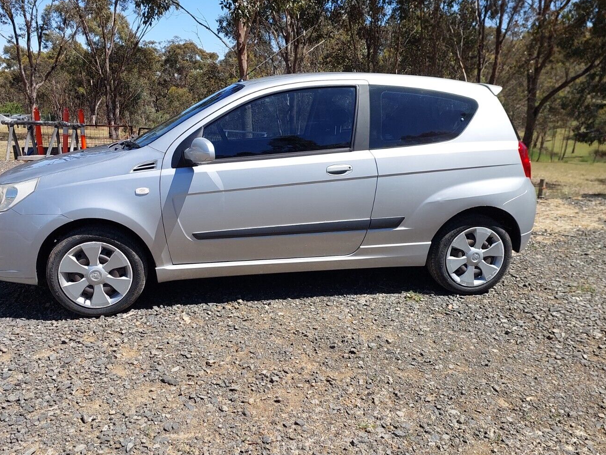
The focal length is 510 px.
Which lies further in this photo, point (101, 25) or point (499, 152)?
point (101, 25)

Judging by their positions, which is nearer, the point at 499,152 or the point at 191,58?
the point at 499,152

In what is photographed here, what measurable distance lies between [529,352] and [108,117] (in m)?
31.2

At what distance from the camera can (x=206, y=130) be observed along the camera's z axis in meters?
3.83

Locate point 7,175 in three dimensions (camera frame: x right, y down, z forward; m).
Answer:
(-2.32, -0.40, 3.95)

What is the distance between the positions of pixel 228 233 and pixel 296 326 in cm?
87

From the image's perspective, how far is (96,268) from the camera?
12.2ft

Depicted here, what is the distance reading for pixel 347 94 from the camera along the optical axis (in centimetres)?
408

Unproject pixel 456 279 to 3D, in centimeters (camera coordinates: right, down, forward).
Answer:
(131, 44, 432)

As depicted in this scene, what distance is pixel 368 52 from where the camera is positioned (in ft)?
61.2

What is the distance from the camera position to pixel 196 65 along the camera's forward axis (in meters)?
44.8

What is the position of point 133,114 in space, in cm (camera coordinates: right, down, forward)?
(-1261, -839, 3759)

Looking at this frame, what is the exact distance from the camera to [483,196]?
4.18 meters

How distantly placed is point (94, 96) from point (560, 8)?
29130mm

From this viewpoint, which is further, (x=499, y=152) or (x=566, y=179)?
(x=566, y=179)

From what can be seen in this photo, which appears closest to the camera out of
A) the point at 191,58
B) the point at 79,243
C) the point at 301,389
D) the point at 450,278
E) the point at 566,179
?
the point at 301,389

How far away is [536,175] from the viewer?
96.2 feet

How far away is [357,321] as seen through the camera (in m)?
3.84

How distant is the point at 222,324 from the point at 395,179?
5.74ft

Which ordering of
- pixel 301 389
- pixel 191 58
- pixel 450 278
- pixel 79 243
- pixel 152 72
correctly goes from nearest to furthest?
1. pixel 301 389
2. pixel 79 243
3. pixel 450 278
4. pixel 152 72
5. pixel 191 58

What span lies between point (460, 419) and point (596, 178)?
99.8ft

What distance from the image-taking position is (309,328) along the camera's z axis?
3.70 m

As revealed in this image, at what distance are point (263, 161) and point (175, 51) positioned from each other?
44.3 meters
